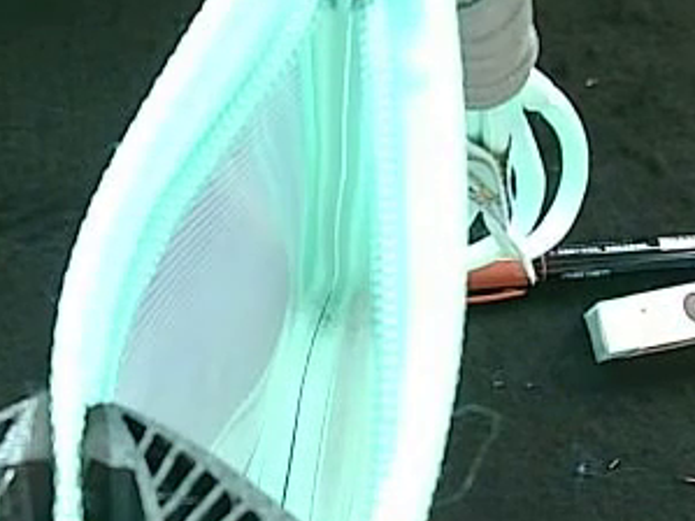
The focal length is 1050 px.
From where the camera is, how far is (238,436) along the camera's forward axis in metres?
0.191

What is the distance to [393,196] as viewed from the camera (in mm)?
164

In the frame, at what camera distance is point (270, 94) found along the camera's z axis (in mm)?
166

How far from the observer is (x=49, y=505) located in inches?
5.20

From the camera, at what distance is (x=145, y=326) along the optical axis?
0.533ft

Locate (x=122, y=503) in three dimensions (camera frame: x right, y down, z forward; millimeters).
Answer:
(-28, 30, 126)

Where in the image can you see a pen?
(665, 247)

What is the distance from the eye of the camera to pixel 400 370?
0.162 m

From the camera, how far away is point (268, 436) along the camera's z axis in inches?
7.58

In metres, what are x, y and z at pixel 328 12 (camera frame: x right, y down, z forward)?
(-0.003, -0.038, 0.163)

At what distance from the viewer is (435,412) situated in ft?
0.529
